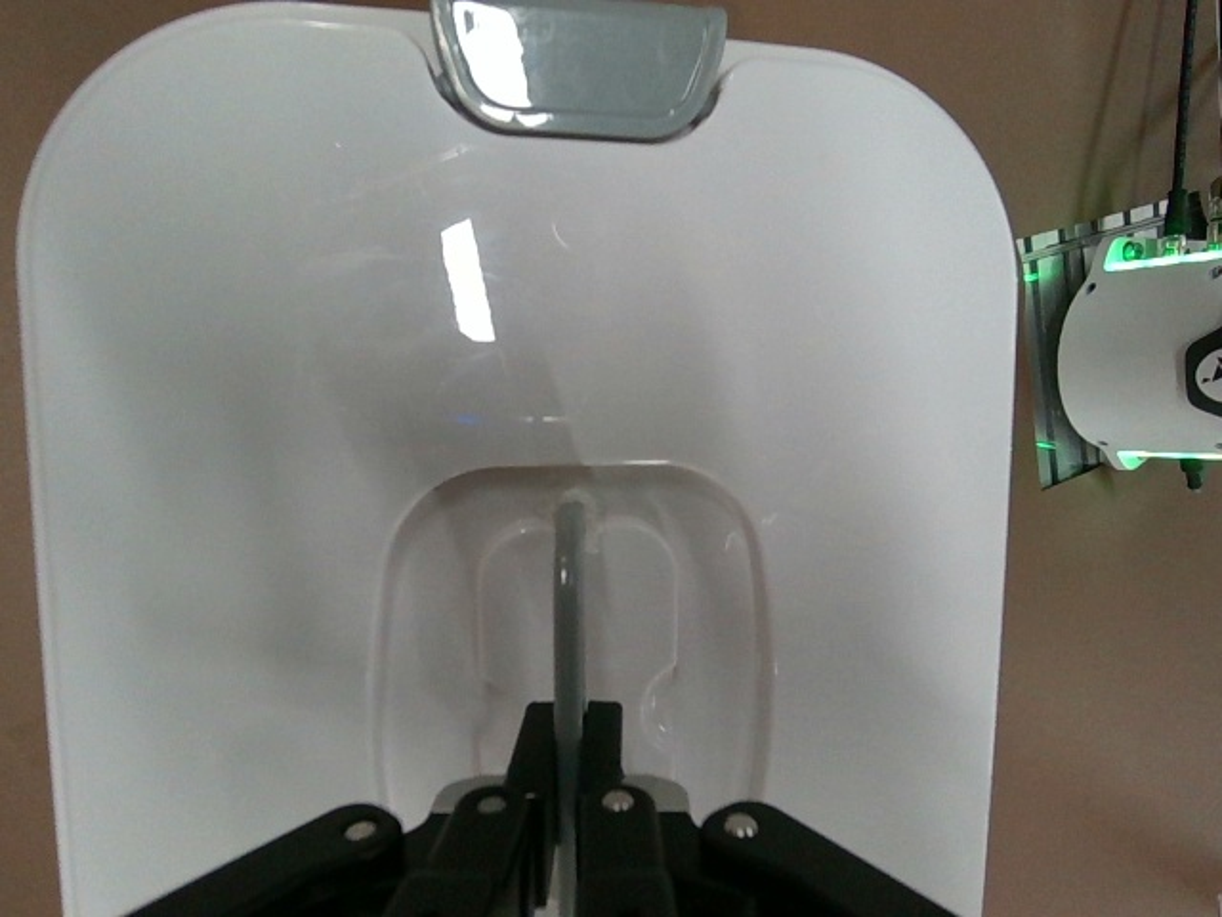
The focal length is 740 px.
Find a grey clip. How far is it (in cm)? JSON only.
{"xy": [569, 67], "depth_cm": 17.6}
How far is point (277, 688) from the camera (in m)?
0.186
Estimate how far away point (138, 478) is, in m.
0.170
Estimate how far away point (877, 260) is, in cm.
19.2
